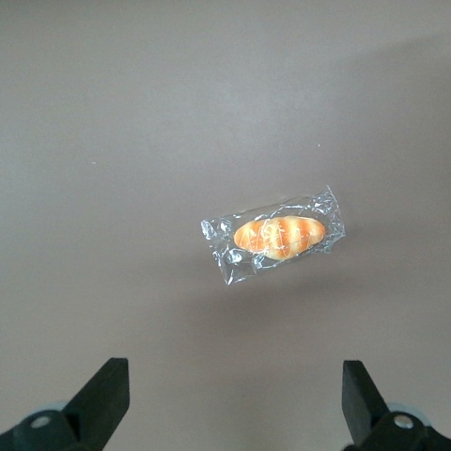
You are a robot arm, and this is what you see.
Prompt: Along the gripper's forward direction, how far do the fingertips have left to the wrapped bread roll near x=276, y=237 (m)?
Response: Approximately 0.355 meters.

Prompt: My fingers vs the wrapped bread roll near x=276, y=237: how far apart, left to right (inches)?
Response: 1.5 inches to the right.

